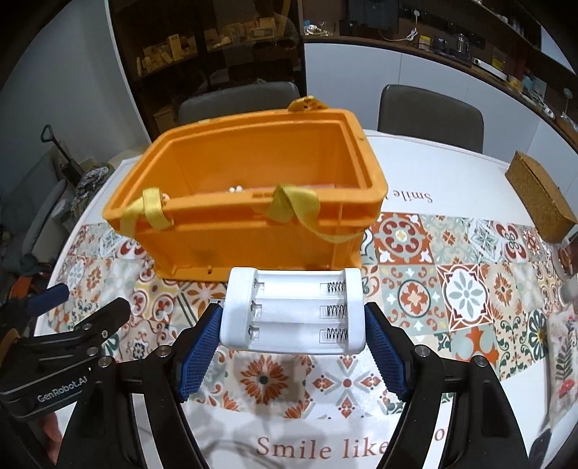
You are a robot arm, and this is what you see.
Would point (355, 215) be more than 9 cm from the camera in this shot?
Yes
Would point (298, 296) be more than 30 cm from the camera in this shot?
No
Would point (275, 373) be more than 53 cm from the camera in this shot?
No
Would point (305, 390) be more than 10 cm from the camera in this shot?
Yes
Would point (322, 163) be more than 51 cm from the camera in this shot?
No
